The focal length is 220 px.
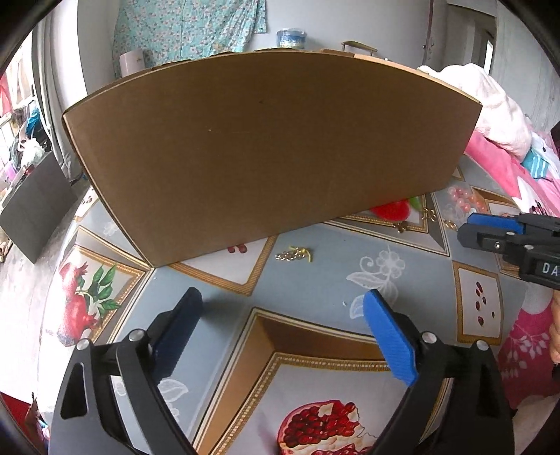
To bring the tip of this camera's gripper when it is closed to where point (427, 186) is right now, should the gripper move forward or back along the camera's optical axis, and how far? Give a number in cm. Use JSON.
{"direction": "forward", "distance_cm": 3.9}

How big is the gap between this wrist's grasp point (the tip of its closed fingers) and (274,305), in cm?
1.5

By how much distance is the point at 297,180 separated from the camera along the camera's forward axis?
4.51 inches

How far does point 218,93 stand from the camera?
0.064 metres

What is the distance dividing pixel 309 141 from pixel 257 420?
0.457ft

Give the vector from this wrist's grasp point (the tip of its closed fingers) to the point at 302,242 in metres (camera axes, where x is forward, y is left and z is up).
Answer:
(0.014, -0.015, 0.031)

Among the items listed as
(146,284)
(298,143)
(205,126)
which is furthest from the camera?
(146,284)

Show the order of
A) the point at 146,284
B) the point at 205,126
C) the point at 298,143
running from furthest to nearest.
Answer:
1. the point at 146,284
2. the point at 298,143
3. the point at 205,126

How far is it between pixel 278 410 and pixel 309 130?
0.136 m

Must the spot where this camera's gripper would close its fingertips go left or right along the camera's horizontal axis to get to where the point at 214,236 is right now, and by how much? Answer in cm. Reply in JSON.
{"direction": "left", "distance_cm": 4.0}

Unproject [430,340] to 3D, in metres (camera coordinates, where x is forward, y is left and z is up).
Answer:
(0.062, -0.059, -0.041)

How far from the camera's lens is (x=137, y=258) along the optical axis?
0.135m

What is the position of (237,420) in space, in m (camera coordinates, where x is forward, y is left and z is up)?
(0.076, 0.021, -0.090)

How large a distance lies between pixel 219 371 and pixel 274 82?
0.134m

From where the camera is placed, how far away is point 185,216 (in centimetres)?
10.6

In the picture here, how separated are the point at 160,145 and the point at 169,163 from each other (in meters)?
0.010

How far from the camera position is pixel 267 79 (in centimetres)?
6.5

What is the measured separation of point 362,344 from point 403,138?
0.417ft

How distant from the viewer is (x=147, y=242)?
10.9 cm

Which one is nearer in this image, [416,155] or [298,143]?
[298,143]

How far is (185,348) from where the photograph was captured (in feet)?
0.323

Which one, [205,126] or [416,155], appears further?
[416,155]

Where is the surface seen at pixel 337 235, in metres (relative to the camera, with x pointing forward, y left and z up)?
(0.148, -0.040, 0.001)

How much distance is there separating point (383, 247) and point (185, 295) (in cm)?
13.1

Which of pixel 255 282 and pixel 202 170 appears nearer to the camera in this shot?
pixel 202 170

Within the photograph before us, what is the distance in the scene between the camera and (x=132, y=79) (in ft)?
0.148

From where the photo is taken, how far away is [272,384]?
8.9 cm
